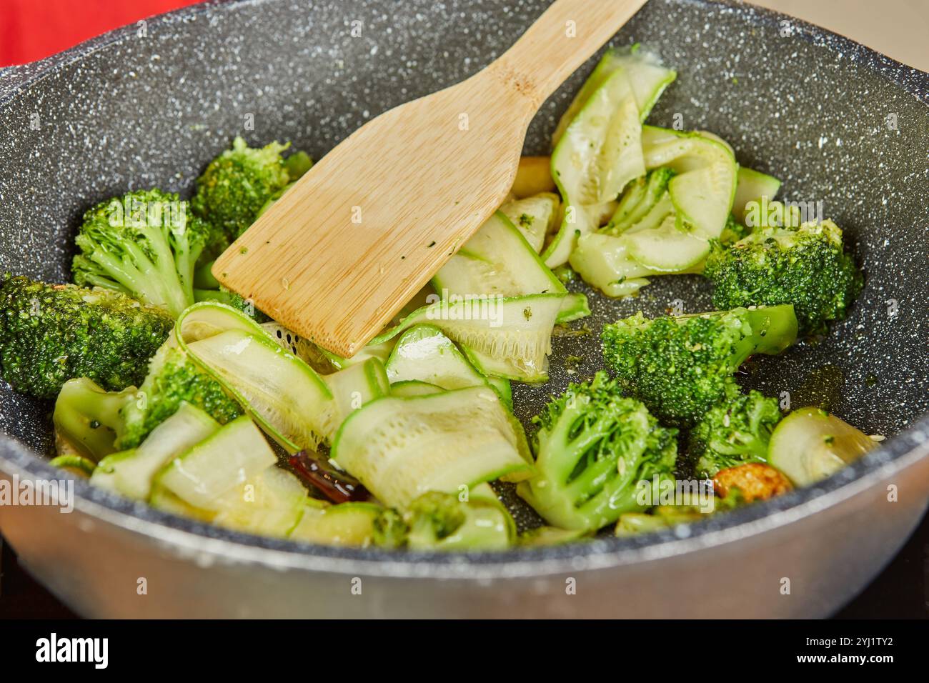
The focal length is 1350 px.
[request] What is the real-world size of the broccoli floret at [691, 357] at its longest?
[reply] 0.057m
